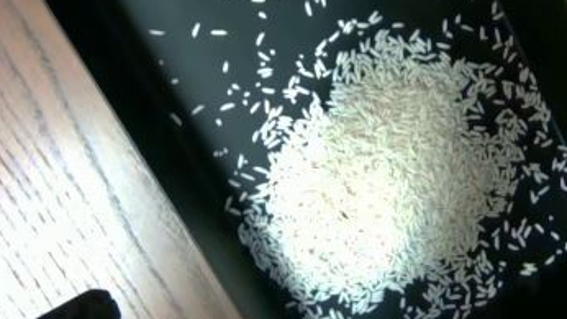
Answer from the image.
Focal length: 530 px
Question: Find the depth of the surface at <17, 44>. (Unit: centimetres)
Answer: Roughly 24.5 centimetres.

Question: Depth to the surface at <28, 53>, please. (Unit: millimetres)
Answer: 246 millimetres.

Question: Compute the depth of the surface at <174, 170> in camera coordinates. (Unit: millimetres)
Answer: Its depth is about 247 millimetres.

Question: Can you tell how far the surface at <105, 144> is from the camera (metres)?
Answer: Maybe 0.254 metres.

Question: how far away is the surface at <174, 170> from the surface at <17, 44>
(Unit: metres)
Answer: Best guess: 0.086 metres.

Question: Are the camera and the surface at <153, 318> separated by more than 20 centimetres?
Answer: Yep

